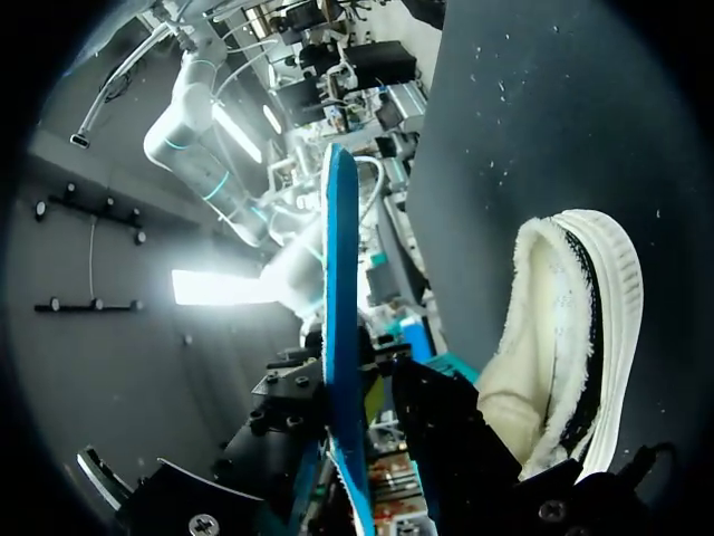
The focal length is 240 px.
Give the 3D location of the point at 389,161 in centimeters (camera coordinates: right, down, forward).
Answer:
(36.5, -156.3, 299.5)

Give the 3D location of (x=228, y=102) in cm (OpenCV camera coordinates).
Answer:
(-278.2, -353.6, 327.1)

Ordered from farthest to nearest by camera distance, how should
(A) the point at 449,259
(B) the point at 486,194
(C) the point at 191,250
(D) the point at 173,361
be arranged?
1. (C) the point at 191,250
2. (D) the point at 173,361
3. (A) the point at 449,259
4. (B) the point at 486,194

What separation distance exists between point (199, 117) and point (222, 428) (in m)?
3.35

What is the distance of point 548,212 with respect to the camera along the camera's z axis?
0.13 meters

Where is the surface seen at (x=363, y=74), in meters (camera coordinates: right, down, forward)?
(-0.004, -1.669, 1.445)

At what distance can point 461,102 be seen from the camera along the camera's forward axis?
0.563 feet

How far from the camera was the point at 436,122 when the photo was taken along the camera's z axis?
0.25 meters

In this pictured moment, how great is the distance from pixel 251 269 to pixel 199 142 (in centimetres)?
383.1

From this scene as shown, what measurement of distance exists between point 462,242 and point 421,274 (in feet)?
3.10

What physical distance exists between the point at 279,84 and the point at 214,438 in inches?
246.25

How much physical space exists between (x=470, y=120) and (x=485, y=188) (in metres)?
0.07

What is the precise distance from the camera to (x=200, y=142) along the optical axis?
1.260 ft

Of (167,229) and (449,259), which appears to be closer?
(449,259)

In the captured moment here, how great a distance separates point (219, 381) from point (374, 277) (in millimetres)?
2474

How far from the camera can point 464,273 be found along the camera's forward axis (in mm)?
346

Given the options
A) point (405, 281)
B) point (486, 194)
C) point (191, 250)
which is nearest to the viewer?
point (486, 194)

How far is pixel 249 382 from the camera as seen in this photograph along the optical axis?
3091mm

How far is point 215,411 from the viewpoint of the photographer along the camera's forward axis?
2218 millimetres

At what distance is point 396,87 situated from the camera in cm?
153.5

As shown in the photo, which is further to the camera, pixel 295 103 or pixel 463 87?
pixel 295 103

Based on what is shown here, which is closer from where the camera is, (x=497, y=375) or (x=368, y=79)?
(x=497, y=375)

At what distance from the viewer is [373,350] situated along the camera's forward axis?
0.680 ft
